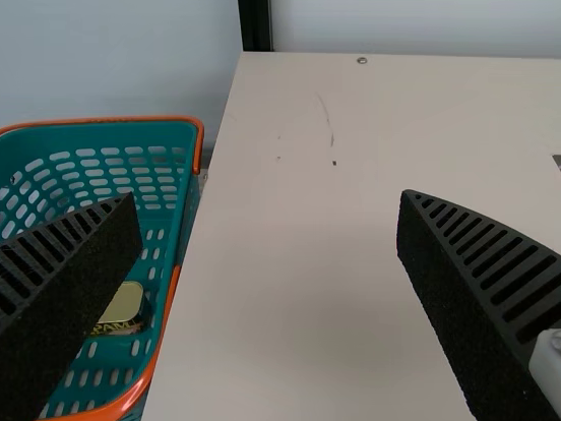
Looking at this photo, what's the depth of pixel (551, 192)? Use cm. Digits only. 37.4
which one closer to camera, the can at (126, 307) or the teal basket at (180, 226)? teal basket
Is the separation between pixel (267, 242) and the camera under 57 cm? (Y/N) Y
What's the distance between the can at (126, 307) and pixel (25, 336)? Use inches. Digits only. 18.0
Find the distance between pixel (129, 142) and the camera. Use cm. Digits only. 55.9
